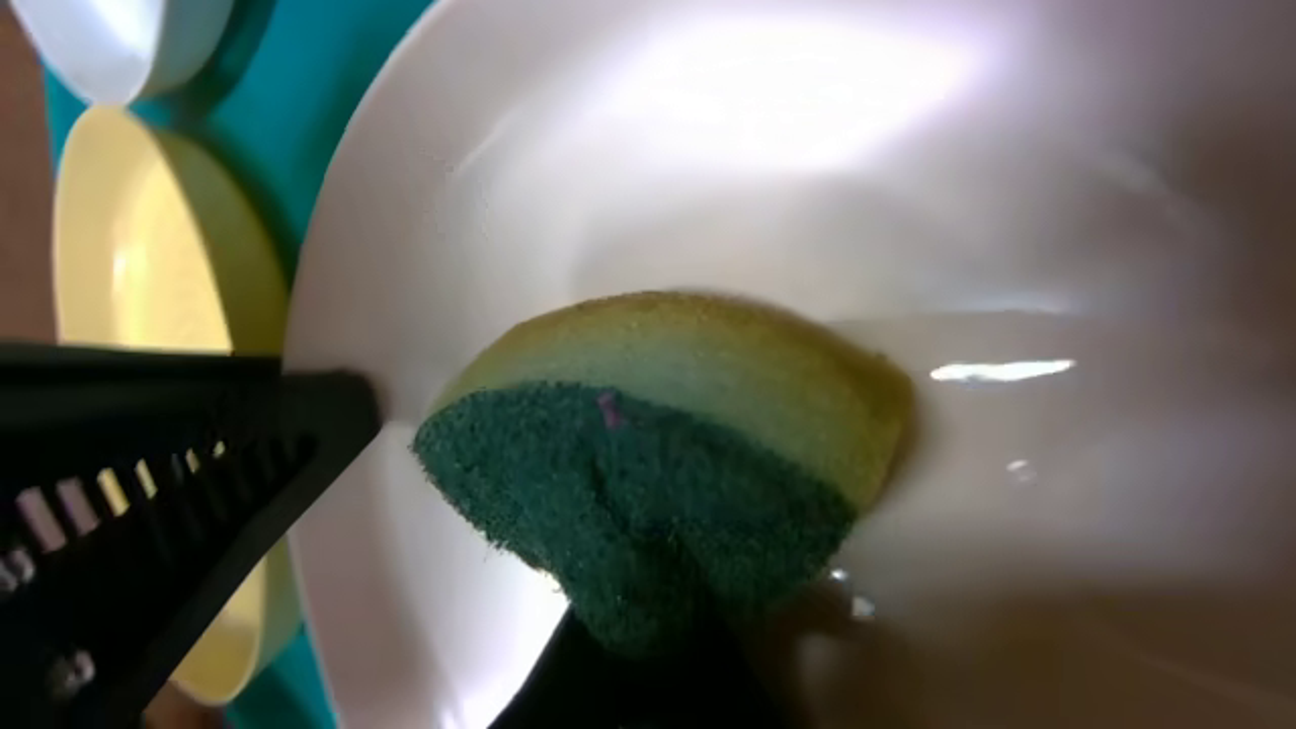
Does the pale yellow-green round plate @ column 169, row 276 appear somewhere other than right of the photo's centre?
(1) no
(2) yes
Answer: (2) yes
Suppose the image is mirrored so that its top and bottom trade places. Is the pale yellow-green round plate @ column 169, row 276 then on the left or right side?
(1) right
(2) left
Answer: (2) left
